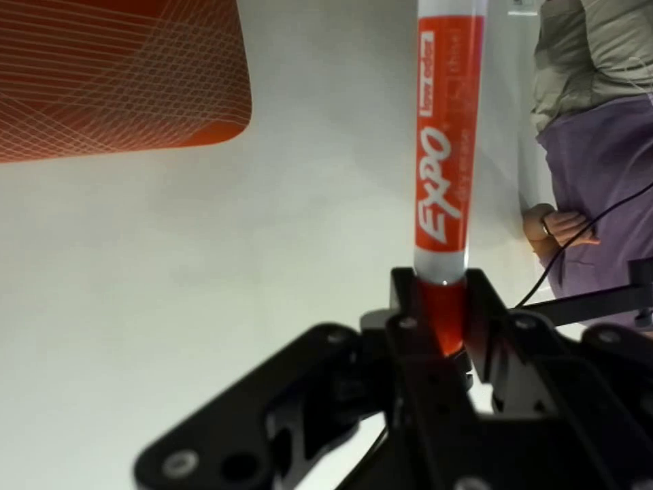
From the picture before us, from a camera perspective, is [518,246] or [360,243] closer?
[360,243]

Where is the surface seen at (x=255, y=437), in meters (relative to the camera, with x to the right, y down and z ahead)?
(-0.013, 0.034, 0.089)

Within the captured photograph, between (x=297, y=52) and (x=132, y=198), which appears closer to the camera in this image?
(x=132, y=198)

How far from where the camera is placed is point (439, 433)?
0.264 ft

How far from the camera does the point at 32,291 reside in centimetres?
102.5

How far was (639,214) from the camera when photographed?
110.4 centimetres

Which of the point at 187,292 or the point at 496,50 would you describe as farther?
the point at 496,50

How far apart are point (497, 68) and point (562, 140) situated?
395mm

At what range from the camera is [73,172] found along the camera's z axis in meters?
1.040

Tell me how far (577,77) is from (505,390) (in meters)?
1.212

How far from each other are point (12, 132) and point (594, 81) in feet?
3.830

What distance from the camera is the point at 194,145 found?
1061mm

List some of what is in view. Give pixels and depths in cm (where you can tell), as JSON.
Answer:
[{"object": "person", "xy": [626, 211], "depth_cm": 111.6}, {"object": "black bar", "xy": [585, 305]}]

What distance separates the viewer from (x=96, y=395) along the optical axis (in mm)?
1082

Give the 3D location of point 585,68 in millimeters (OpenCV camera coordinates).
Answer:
(591, -402, 1117)

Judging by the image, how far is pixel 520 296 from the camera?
1.513 metres

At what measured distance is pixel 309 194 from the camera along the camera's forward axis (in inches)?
48.68

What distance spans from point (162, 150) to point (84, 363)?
483 mm
